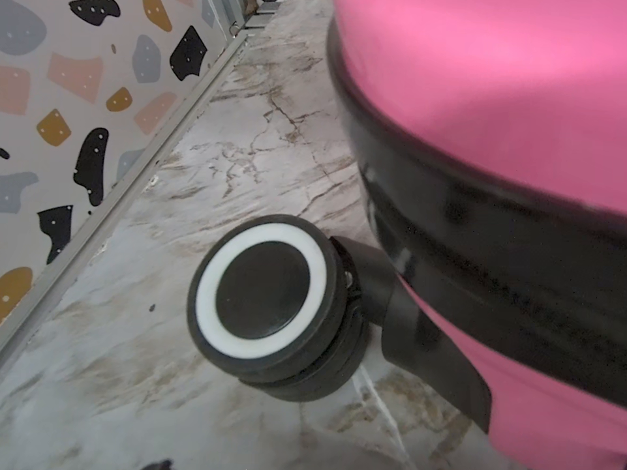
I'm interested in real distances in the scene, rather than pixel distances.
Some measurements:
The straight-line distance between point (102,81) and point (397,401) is 33 cm.
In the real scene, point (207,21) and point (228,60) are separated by 8 cm, point to point.
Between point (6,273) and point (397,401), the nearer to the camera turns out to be point (397,401).
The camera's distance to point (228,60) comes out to 40 cm.
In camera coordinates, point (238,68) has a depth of 39 cm.
